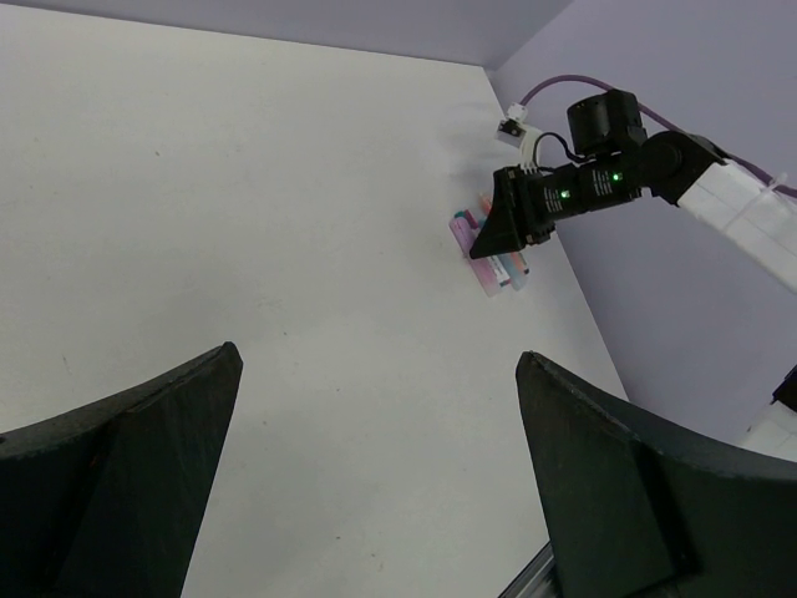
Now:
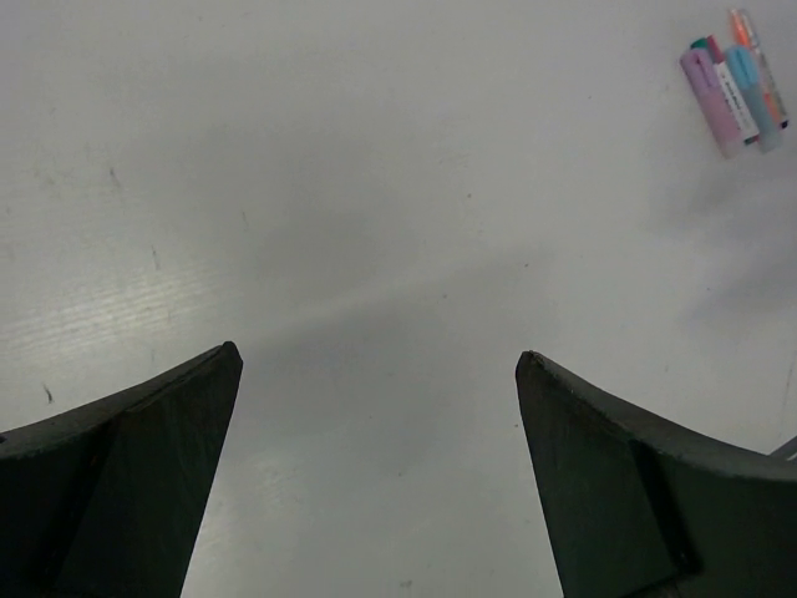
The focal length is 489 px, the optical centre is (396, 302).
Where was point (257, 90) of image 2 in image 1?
[86, 248]
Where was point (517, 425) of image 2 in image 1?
[338, 537]
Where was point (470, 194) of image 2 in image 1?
[285, 332]
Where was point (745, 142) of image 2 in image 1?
[500, 285]
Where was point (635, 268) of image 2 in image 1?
[429, 385]
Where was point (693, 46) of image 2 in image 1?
[455, 216]
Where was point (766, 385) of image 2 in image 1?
hidden
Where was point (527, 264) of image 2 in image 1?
[338, 389]
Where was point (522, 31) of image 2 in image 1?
[325, 203]
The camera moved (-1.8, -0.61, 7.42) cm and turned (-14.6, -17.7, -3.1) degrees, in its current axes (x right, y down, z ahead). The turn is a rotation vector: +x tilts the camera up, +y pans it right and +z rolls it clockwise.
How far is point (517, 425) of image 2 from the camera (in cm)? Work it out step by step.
Same point in image 1: (338, 537)
Lens distortion: small
With the camera's turn undone = (338, 537) rotated by (14.6, 17.7, 3.1) degrees = (481, 399)
Parallax in x = 481 - 517 = -36 px
Pixels from centre = 481 - 396 = 85 px
Depth = (focal length * move right - pixels from centre * move ahead) / parallax = (489 * (-1.8) - 85 * 7.42) / (-36) = (-880.2 - 630.7) / (-36) = -1510.9 / (-36) = 42.0 cm
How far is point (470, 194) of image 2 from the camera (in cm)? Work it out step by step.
Same point in image 1: (285, 332)
Lens distortion: small
With the camera's turn undone = (285, 332) rotated by (14.6, 17.7, 3.1) degrees = (440, 204)
Parallax in x = 440 - 470 = -30 px
Pixels from centre = 440 - 396 = 44 px
Depth = (focal length * move right - pixels from centre * move ahead) / parallax = (489 * (-1.8) - 44 * 7.42) / (-30) = (-880.2 - 326.48) / (-30) = -1206.68 / (-30) = 40.2 cm
